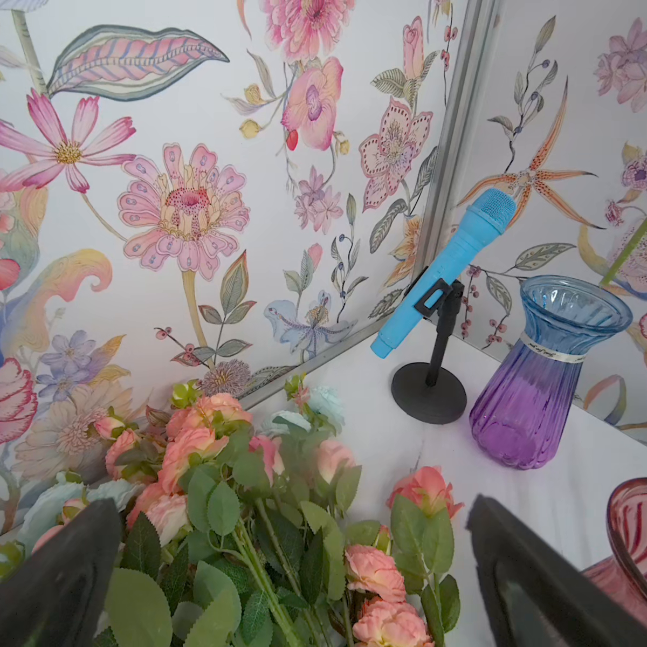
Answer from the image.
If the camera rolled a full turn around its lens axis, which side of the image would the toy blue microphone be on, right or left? right
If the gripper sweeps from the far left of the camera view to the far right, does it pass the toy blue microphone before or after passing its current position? after
